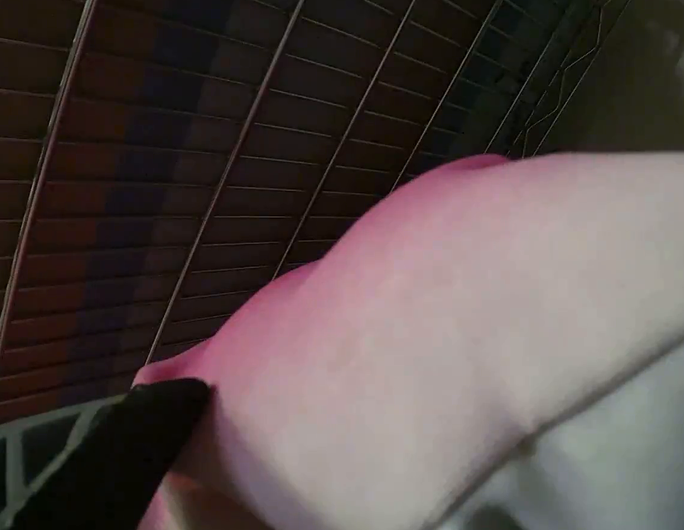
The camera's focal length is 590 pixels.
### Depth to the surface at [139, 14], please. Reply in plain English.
From the viewpoint of this photo, the surface at [139, 14] is 226mm away.

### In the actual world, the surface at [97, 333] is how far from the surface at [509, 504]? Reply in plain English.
Taking depth into account, the surface at [97, 333] and the surface at [509, 504] are 300mm apart.

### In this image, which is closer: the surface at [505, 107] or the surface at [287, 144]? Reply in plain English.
Of the surface at [505, 107] and the surface at [287, 144], the lower depth value goes to the surface at [287, 144].

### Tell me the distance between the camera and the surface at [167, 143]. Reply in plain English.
Relative to the camera, the surface at [167, 143] sits at a depth of 275mm.

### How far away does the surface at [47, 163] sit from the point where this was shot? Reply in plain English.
The surface at [47, 163] sits 238mm from the camera.

